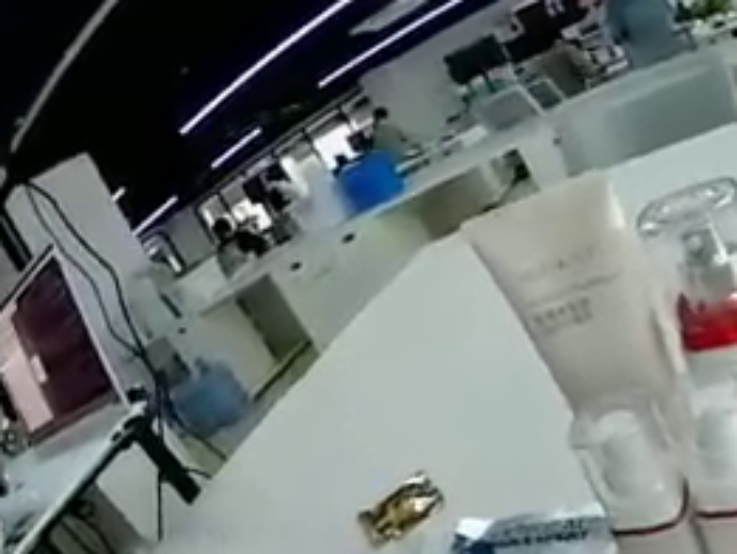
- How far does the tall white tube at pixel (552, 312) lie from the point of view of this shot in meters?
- 0.21 m
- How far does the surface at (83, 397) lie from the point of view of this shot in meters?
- 0.72 m
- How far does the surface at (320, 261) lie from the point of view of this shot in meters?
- 3.06 m
